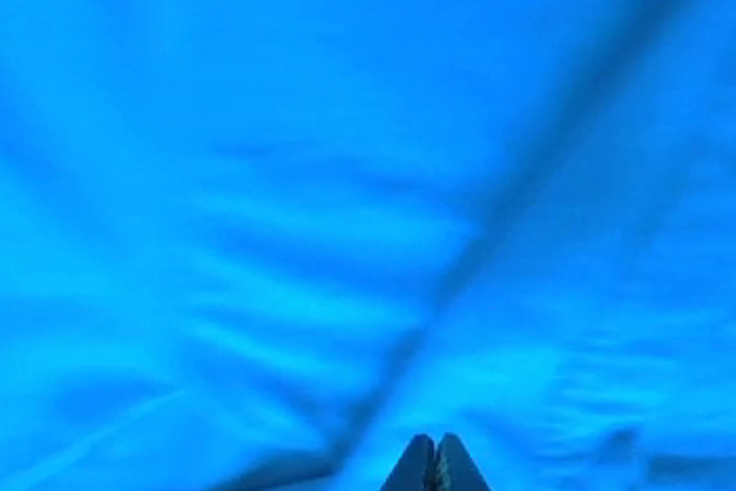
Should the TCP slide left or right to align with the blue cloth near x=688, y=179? right
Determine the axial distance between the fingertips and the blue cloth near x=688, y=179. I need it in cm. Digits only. 3.3
